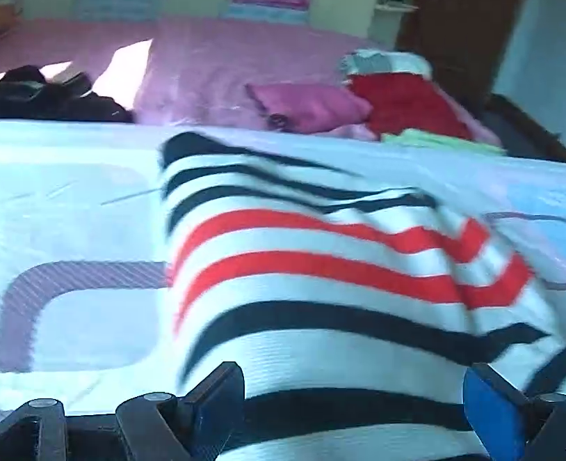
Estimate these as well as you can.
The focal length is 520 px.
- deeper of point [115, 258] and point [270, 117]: Point [270, 117]
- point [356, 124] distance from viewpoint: 1.23 metres
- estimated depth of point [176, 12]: 2.40 metres
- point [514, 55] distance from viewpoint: 3.26 metres
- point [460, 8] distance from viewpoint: 3.06 metres
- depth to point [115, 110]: 1.09 metres
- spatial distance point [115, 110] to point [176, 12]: 1.56 metres
